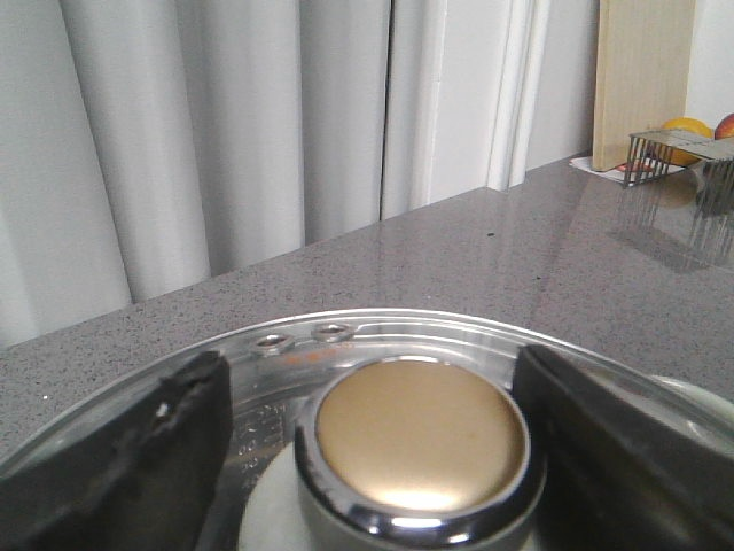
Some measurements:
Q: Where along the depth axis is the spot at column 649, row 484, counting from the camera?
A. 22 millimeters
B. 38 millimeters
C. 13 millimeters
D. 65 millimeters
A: D. 65 millimeters
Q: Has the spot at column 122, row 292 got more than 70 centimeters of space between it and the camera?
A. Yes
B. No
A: B. No
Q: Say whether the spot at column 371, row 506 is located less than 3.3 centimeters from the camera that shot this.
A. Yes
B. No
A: B. No
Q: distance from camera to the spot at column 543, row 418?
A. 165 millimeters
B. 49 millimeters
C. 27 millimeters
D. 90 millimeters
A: D. 90 millimeters
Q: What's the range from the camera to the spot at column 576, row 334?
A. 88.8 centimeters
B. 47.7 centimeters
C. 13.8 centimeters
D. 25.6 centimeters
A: B. 47.7 centimeters
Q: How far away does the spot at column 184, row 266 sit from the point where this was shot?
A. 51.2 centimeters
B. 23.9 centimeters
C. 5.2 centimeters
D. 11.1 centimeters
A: A. 51.2 centimeters
